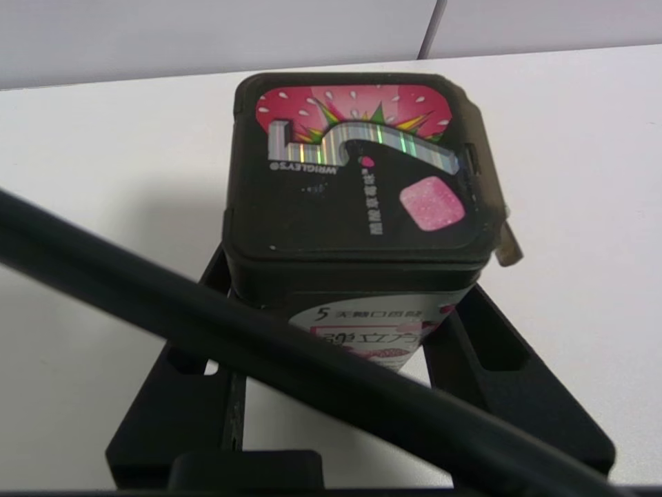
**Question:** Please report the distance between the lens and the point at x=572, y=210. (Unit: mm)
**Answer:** ~183 millimetres.

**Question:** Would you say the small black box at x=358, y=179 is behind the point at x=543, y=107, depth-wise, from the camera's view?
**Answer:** No.

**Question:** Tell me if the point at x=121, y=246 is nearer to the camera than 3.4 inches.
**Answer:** No.

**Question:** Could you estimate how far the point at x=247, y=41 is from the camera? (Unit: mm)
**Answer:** ~192 millimetres.

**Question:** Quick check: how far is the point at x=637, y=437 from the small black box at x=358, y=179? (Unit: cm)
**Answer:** ~12.3 centimetres.

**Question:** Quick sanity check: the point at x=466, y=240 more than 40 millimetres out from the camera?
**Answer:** Yes.

